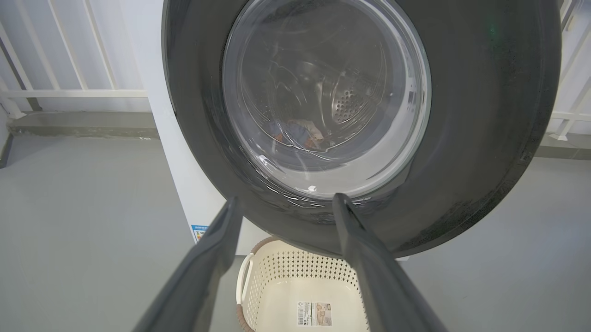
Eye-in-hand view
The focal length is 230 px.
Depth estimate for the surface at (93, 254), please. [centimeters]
59.5cm
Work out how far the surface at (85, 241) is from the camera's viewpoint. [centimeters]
62.9cm
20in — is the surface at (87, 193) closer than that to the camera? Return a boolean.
false
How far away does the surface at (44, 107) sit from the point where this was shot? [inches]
44.0in
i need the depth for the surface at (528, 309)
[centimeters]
48.5cm
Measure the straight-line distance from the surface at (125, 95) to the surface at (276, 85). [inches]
41.4in
